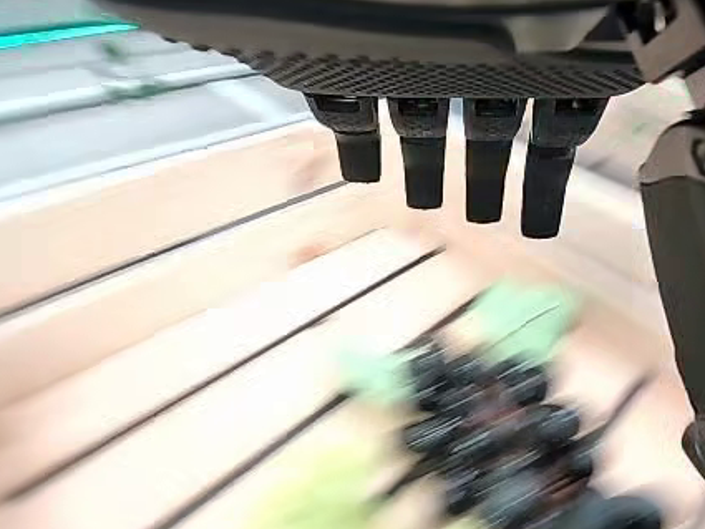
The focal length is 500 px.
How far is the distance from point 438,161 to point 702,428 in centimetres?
9.7

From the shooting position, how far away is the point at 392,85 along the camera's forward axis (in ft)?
0.262

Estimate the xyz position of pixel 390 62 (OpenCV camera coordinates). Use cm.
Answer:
(0.5, -2.8, 6.8)

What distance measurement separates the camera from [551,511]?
191 mm

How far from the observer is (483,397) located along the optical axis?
0.821 ft

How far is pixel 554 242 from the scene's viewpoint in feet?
1.075

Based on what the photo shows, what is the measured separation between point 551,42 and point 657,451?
0.280 m

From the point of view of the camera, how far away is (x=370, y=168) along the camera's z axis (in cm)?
15.2

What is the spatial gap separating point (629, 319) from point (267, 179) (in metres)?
0.270

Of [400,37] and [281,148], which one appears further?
[281,148]

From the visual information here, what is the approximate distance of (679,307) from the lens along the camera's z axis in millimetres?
73

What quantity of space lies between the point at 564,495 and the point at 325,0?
8.22 inches

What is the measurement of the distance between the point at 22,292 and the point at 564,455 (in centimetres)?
30.4

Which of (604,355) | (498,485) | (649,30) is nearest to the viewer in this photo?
(649,30)

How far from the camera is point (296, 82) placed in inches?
3.32

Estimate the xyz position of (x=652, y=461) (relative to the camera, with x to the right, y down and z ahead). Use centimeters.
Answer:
(16.2, 10.8, 25.4)

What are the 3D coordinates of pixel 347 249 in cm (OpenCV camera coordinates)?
(-0.3, -1.3, 41.9)

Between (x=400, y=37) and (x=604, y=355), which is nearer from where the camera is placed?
(x=400, y=37)

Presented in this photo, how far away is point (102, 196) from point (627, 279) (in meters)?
0.321

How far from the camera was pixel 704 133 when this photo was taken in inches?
2.15

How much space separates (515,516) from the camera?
0.633 feet

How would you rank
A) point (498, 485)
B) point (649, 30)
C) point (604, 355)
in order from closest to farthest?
point (649, 30) < point (498, 485) < point (604, 355)
